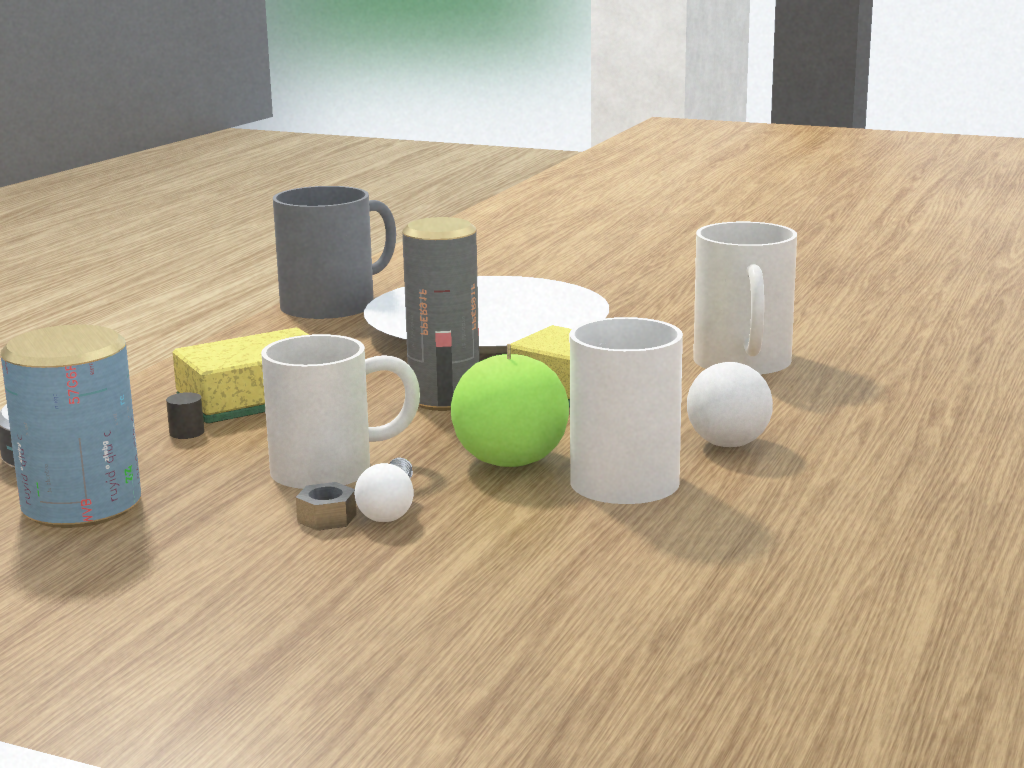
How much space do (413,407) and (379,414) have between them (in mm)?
101

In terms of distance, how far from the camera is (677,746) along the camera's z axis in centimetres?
72.4

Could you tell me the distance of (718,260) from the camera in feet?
3.914

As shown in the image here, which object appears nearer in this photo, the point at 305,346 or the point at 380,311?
the point at 305,346

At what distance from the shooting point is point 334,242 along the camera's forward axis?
1.354 m

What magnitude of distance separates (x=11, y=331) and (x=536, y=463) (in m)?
3.106

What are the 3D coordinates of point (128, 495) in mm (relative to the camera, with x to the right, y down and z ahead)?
(-238, 69, 977)

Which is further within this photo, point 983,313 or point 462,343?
point 983,313

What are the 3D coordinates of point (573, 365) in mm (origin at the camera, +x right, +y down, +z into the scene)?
(38, -12, 980)

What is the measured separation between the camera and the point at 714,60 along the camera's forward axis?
13.078ft

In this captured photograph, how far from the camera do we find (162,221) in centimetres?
497.8

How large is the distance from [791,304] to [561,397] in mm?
273

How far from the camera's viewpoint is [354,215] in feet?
4.455

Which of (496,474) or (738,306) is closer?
(496,474)

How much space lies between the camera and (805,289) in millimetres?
1437

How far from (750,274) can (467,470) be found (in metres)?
0.279

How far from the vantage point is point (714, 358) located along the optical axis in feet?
4.002
